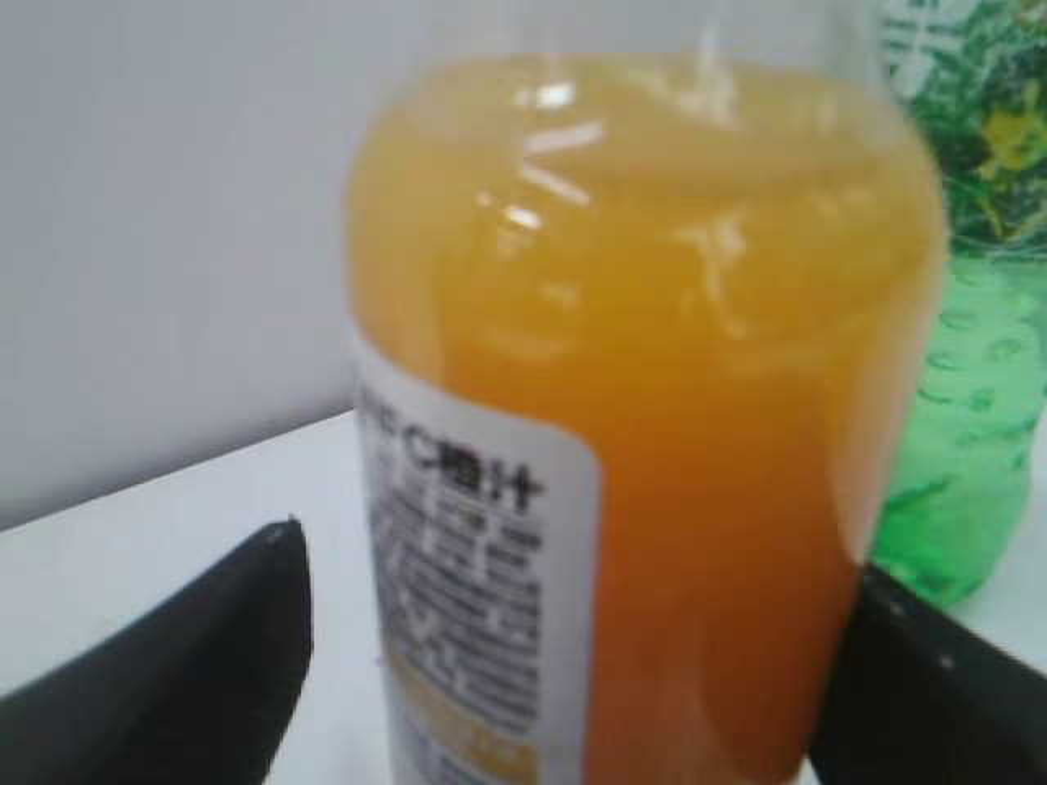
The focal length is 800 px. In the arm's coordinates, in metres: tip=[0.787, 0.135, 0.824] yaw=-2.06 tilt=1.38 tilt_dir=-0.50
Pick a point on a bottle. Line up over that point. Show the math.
Bottle: pixel (969, 58)
Spot straight below the gripper: (518, 765)
Gap right in the image ≈ 0.063 m
Gap up in the image ≈ 0.058 m
Image right, in the arm's axes = (cos(yaw), sin(yaw)) = (cos(-2.06), sin(-2.06)) = (-0.470, -0.883)
Image up, in the arm's axes = (-sin(yaw), cos(yaw)) = (0.883, -0.470)
Move = gap right · image right + gap up · image up = 0.063 · (-0.470, -0.883) + 0.058 · (0.883, -0.470) = (0.022, -0.083) m
New position = tip + move = (0.787, 0.135) + (0.022, -0.083) = (0.809, 0.052) m
Distance to move = √(0.022² + (-0.083)²) = 0.086 m
Lined up before moving (within 0.02 m)? 0.086 ≥ 0.02, so no
